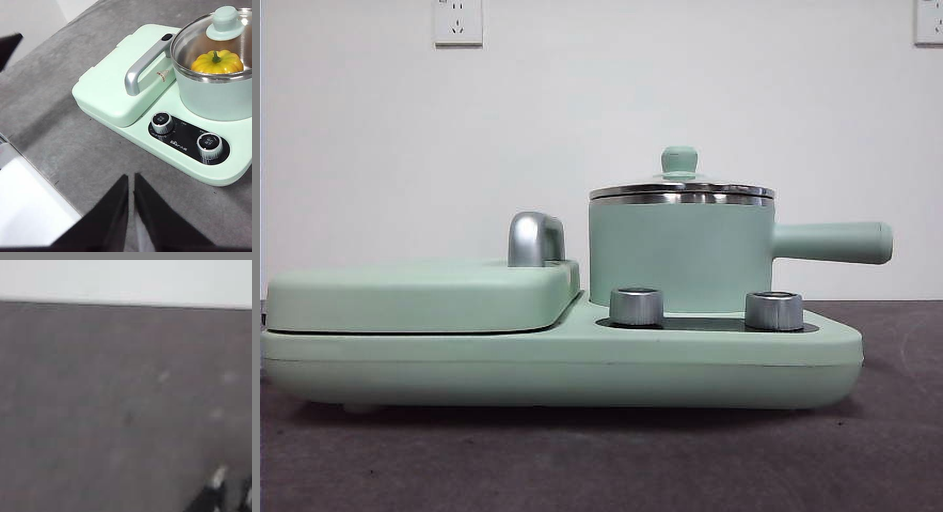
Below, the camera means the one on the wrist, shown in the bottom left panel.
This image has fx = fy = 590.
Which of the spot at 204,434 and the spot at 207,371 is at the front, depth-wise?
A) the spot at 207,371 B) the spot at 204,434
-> B)
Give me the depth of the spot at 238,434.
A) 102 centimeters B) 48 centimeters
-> B)
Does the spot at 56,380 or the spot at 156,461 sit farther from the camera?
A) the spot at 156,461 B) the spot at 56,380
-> B)
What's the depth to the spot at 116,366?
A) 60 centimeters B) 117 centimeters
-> A)
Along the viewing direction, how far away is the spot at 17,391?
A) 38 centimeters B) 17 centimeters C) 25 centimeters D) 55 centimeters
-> D)
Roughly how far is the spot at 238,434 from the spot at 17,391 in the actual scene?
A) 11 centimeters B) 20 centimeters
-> B)
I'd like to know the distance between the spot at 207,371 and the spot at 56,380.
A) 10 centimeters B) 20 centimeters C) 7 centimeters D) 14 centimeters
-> D)
